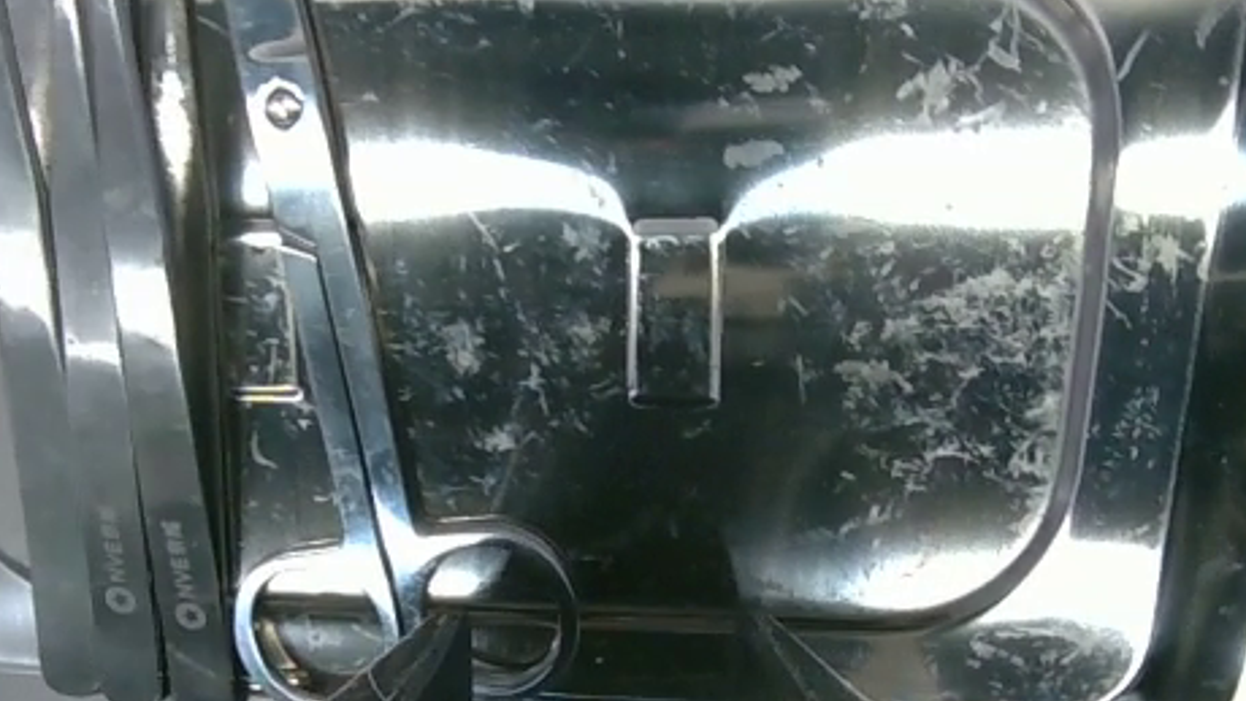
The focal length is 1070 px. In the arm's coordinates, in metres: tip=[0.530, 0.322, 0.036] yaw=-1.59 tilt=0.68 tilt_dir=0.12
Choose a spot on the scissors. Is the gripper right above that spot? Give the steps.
Scissors: at (385, 556)
Going straight down, the gripper lands at: (608, 616)
Error right in the image ≈ -0.033 m
Error up in the image ≈ 0.008 m
Image right, in the arm's axes = (cos(yaw), sin(yaw)) = (cos(-1.59), sin(-1.59)) = (-0.019, -1.000)
Image up, in the arm's axes = (-sin(yaw), cos(yaw)) = (1.000, -0.019)
Move = error right * image right + error up * image up = -0.033 * (-0.019, -1.000) + 0.008 * (1.000, -0.019) = (0.009, 0.033) m
Target = tip + move = (0.530, 0.322) + (0.009, 0.033) = (0.539, 0.355) m
Length of the move = sqrt(0.009^2 + 0.033^2) = 0.034 m
Lined up (within 0.02 m)? 0.034 >= 0.02, so no
